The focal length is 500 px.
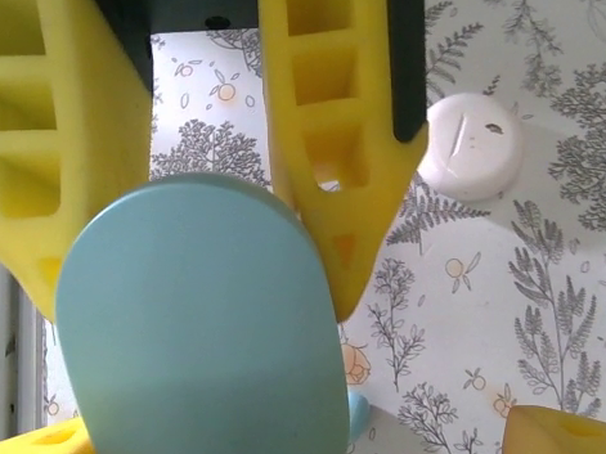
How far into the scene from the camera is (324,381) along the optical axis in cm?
7.3

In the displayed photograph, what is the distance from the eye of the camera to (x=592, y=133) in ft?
0.77

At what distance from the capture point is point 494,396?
218 mm

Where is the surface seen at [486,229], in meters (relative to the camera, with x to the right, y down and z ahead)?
(0.086, 0.001, 0.232)

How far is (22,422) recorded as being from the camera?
0.804ft

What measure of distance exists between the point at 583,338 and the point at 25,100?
8.97 inches

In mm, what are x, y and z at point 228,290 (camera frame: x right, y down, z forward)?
(-10, 9, 68)

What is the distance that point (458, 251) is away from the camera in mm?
232

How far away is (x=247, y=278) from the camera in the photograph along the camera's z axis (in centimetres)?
6.9

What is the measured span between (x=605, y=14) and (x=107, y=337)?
275 mm

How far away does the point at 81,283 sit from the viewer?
6.9 centimetres

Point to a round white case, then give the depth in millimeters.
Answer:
[472,147], 219 millimeters

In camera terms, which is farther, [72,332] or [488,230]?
[488,230]

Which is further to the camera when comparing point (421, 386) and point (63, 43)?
point (421, 386)

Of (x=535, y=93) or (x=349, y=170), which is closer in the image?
(x=349, y=170)

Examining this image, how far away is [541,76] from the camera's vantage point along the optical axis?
0.796 feet

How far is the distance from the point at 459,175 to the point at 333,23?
149mm

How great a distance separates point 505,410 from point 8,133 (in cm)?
21.5
